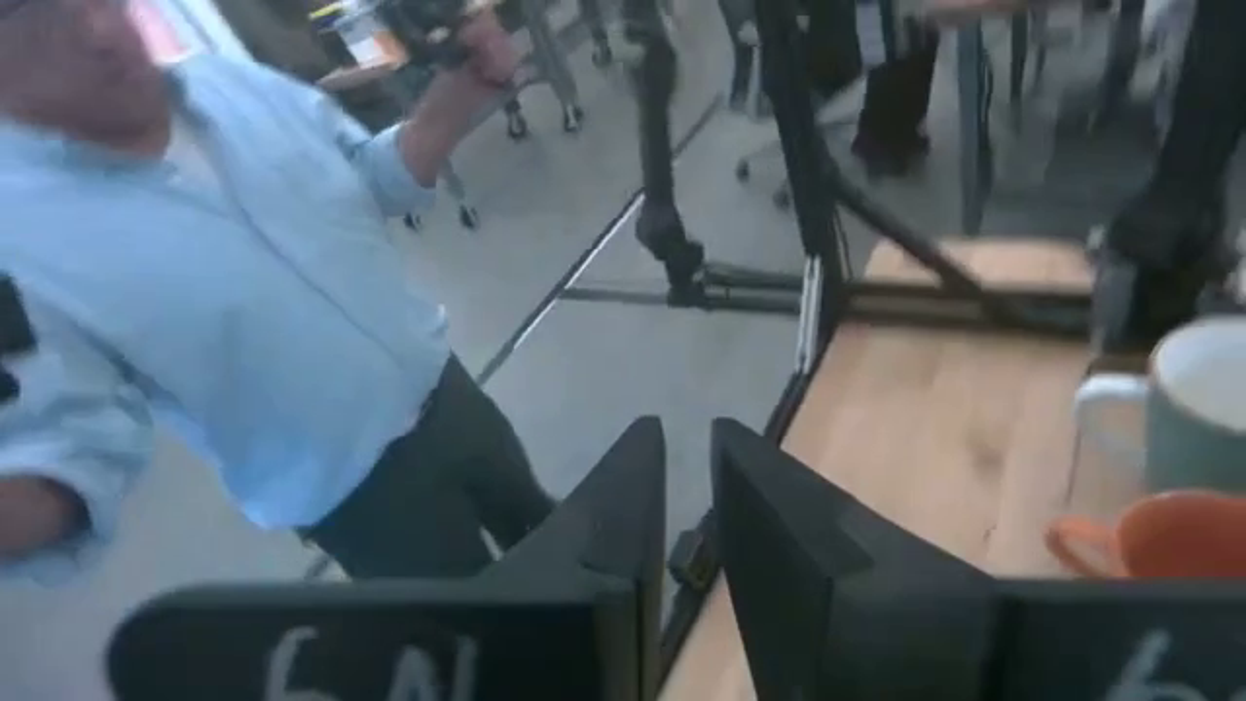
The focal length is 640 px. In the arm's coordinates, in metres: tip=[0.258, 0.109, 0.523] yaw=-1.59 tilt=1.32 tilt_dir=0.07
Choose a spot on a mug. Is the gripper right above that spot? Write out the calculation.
Mug: pixel (1192, 388)
Spot straight below the gripper: below the picture
Gap right in the picture ~ 0.269 m
Gap up in the picture ~ 0.232 m
Picture right, in the arm's axes = (cos(yaw), sin(yaw)) = (cos(-1.59), sin(-1.59)) = (-0.019, -1.000)
Picture up, in the arm's axes = (-sin(yaw), cos(yaw)) = (1.000, -0.019)
Move = gap right * picture right + gap up * picture up = 0.269 * (-0.019, -1.000) + 0.232 * (1.000, -0.019) = (0.227, -0.273) m
Goal = tip + move = (0.258, 0.109) + (0.227, -0.273) = (0.485, -0.164) m
Distance to move = sqrt(0.227**2 + (-0.273)**2) = 0.355 m
Lined up (within 0.02 m)? 0.355 >= 0.02, so no
